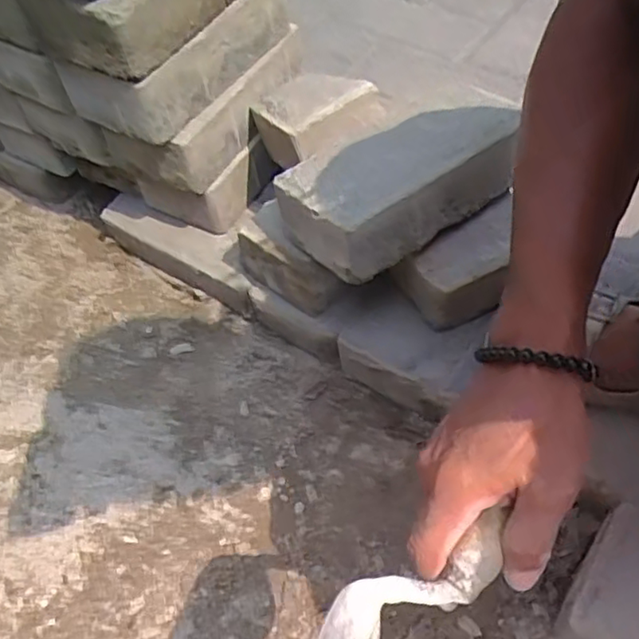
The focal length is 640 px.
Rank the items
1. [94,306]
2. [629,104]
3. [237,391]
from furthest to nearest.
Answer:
[94,306], [237,391], [629,104]

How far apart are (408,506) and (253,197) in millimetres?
345

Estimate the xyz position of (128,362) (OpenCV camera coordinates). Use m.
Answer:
(-0.193, 0.044, 0.651)

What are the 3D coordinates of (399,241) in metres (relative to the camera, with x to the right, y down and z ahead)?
(0.062, -0.061, 0.499)

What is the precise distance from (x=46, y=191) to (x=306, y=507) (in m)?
0.49

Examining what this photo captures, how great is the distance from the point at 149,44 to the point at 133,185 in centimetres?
21.4

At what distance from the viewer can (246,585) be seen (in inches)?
20.67

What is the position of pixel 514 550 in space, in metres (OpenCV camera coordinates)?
(0.097, 0.115, 0.319)

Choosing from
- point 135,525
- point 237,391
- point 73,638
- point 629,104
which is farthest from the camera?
point 237,391

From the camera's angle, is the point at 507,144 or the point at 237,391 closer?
the point at 507,144

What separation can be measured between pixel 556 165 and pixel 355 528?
0.34 metres

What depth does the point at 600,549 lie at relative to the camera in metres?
0.46

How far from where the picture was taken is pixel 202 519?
0.56 m

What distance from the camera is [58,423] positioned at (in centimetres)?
61.5

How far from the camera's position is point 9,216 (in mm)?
772

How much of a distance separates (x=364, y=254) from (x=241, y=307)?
0.677 ft

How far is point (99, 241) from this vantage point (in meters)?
0.74

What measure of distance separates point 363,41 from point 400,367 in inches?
20.23

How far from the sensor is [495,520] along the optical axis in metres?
0.33

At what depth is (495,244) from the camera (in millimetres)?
540

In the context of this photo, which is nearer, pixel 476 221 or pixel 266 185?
pixel 476 221

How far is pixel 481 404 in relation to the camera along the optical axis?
1.089 ft

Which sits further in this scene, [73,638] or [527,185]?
[73,638]
